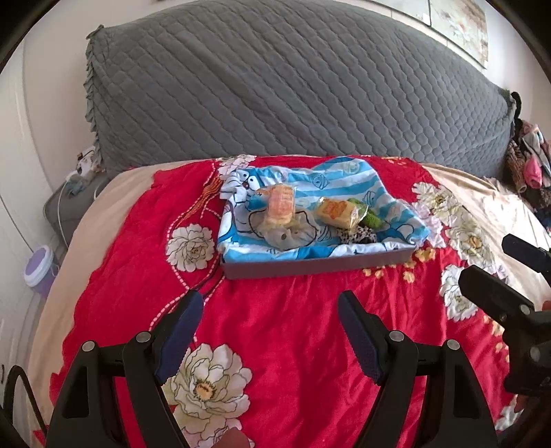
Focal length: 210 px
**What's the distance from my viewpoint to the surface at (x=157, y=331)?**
74mm

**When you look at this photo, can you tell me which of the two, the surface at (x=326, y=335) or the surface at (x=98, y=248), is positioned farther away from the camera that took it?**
the surface at (x=98, y=248)

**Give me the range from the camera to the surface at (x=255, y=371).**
211mm

